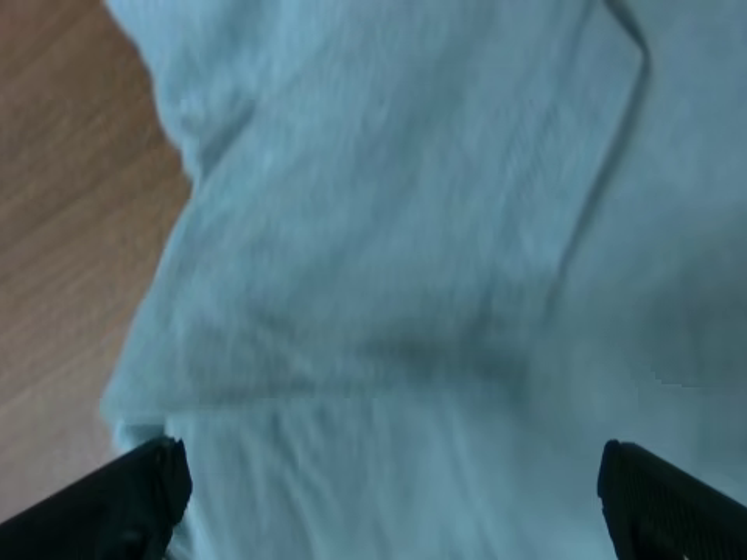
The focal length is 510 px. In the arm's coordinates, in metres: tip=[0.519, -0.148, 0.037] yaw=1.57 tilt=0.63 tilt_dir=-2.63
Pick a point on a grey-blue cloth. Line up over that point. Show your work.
Grey-blue cloth: pixel (531, 248)
Going straight down, the gripper lands at: (448, 424)
Offset right in the image ≈ 0.023 m
Offset up in the image ≈ 0.046 m
Image right, in the arm's axes = (cos(yaw), sin(yaw)) = (cos(1.57), sin(1.57)) = (0.001, 1.000)
Image up, in the arm's axes = (-sin(yaw), cos(yaw)) = (-1.000, 0.001)
Move = offset right × image right + offset up × image up = 0.023 × (0.001, 1.000) + 0.046 × (-1.000, 0.001) = (-0.046, 0.023) m
New position = tip + move = (0.519, -0.148) + (-0.046, 0.023) = (0.473, -0.125) m
Distance to move = √((-0.046)² + 0.023²) = 0.051 m
Already lined up (within 0.02 m)? 0.051 ≥ 0.02, so no
